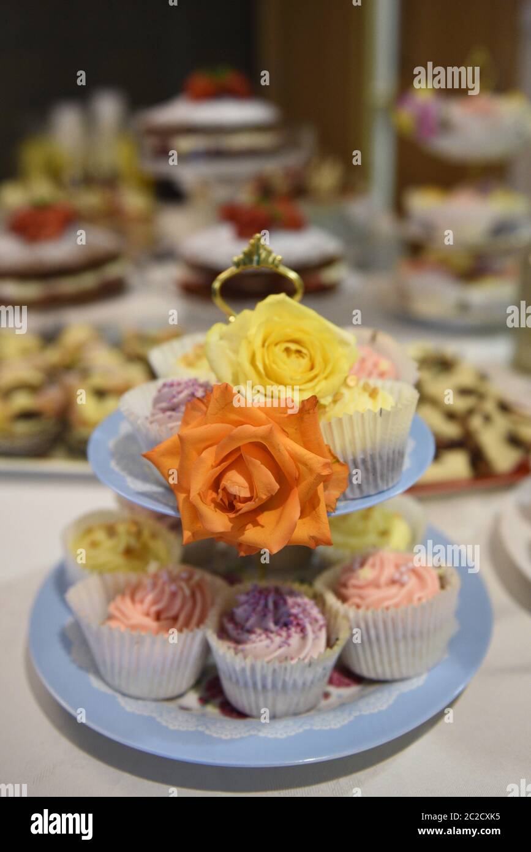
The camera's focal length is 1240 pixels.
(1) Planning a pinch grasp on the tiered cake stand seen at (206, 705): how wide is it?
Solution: 24.2 cm
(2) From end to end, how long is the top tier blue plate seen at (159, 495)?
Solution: 18.6 cm
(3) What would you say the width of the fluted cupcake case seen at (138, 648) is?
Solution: 8.1 cm
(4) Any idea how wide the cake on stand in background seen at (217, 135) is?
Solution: 20.7 cm
